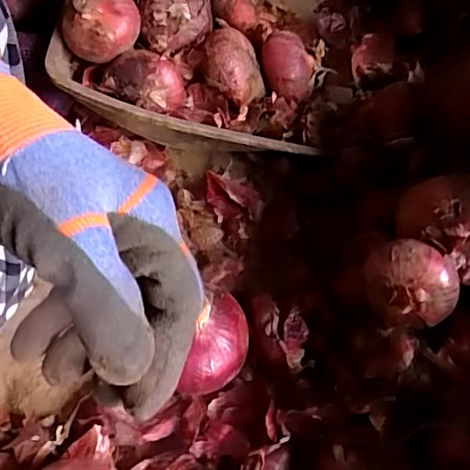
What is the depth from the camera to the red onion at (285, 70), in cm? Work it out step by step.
Opposite edges: (289, 31), (289, 100)
Physical size parallel to the image plane ≈ 9.2 cm
Apparent size = 100 − 31 = 69 px
Focal length ≈ 510 px
Depth = focal length × physical size / apparent size = 510 × 9.2 / 69 = 68.0 cm
